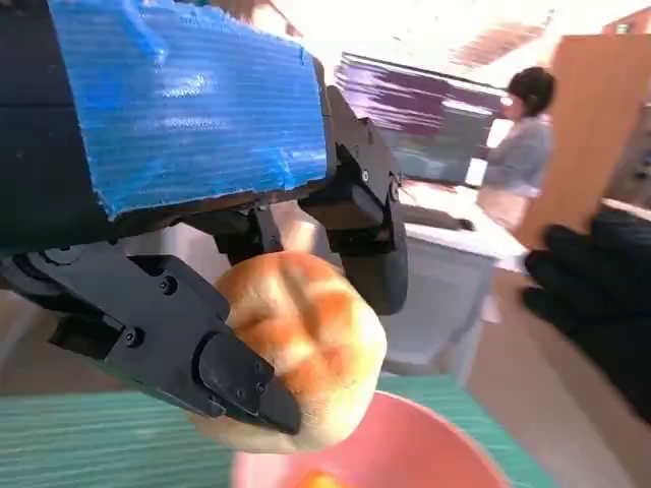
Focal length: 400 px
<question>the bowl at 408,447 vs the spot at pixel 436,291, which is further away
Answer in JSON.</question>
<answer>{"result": "spot at pixel 436,291"}</answer>
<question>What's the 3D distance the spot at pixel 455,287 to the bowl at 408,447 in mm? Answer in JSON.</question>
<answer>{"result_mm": 726}</answer>
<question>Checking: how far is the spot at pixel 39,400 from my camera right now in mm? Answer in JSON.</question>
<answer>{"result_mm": 389}</answer>
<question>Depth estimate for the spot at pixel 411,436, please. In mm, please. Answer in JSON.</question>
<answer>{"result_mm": 346}</answer>
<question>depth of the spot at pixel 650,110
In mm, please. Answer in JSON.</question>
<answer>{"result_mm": 2484}</answer>
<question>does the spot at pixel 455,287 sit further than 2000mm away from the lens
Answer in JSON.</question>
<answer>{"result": false}</answer>
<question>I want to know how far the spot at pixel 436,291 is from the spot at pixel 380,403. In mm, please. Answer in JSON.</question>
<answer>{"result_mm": 704}</answer>
